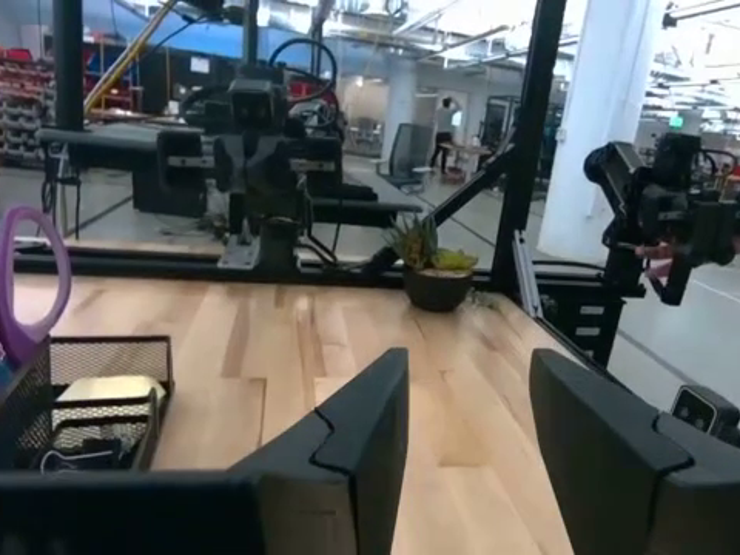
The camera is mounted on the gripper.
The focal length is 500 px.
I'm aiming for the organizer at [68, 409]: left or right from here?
left

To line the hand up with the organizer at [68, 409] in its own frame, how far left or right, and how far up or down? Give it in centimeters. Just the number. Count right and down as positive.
[-27.5, 15.6]

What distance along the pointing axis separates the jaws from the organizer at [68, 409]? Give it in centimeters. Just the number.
21.4

